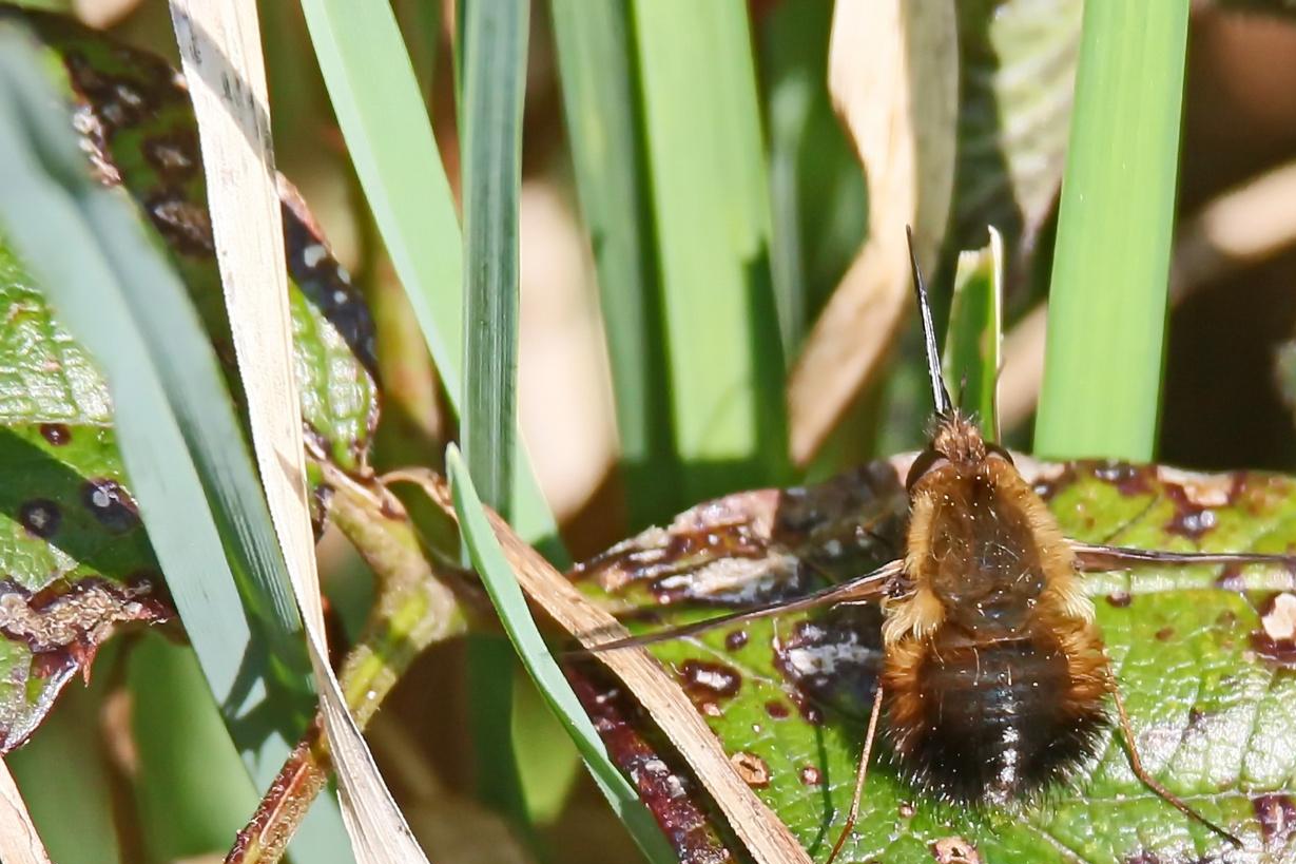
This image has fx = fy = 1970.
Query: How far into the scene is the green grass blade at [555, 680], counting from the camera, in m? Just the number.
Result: 0.054
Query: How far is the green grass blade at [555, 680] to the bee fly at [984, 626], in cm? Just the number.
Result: 1.4
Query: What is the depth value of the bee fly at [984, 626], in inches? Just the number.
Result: 2.3
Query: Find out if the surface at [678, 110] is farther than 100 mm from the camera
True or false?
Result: False.
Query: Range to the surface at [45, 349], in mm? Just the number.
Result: 54
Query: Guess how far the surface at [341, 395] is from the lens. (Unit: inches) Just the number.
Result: 2.3
